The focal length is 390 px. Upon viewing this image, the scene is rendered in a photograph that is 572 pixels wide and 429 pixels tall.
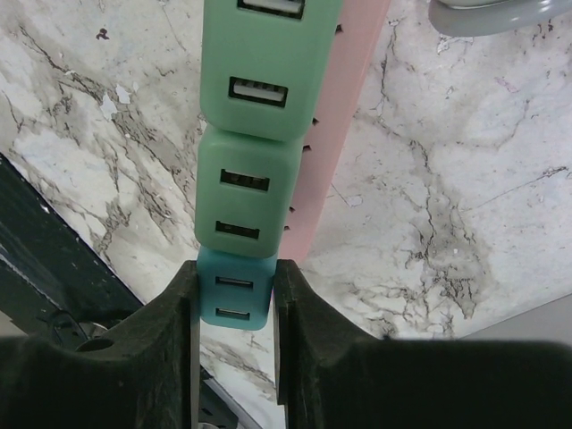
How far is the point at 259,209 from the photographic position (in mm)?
104

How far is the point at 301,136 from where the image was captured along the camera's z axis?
8.9cm

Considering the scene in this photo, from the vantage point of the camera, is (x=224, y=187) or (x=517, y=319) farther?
(x=517, y=319)

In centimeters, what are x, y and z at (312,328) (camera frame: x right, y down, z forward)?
(0.5, 2.3, 8.0)

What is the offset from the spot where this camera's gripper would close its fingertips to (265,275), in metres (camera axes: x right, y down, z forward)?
(0.010, 0.000, -0.024)

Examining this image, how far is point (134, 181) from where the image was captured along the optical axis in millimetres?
196

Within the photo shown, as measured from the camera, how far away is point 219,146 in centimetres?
9.1

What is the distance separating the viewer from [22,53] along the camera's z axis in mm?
155

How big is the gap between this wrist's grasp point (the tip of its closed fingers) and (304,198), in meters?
0.04

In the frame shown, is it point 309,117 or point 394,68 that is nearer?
point 309,117

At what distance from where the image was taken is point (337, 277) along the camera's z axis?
23.1cm

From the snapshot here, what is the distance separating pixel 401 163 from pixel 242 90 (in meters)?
0.11

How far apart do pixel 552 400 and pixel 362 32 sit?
0.352ft

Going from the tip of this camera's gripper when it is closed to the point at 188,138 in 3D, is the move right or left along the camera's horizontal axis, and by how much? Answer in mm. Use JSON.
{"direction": "left", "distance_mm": 28}

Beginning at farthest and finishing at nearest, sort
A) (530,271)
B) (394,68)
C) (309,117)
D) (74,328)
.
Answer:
(74,328) > (530,271) > (394,68) > (309,117)

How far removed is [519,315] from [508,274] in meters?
0.04

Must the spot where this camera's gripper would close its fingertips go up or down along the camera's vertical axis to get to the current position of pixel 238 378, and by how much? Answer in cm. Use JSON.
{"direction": "down", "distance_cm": 12.3}

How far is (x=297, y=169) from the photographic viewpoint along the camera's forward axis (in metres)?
0.10

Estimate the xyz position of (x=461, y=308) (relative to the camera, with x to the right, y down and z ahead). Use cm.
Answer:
(10.6, 5.7, 24.0)

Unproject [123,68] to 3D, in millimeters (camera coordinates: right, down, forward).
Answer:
(-67, -61, 156)

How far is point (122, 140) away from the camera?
0.18 m

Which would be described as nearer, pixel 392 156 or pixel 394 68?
pixel 394 68

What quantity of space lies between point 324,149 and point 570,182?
115 millimetres

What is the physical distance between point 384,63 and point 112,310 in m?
0.24

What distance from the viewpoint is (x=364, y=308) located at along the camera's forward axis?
24.9 centimetres

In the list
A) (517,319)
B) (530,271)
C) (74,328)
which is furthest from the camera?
(74,328)

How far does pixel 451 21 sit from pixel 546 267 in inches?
6.26
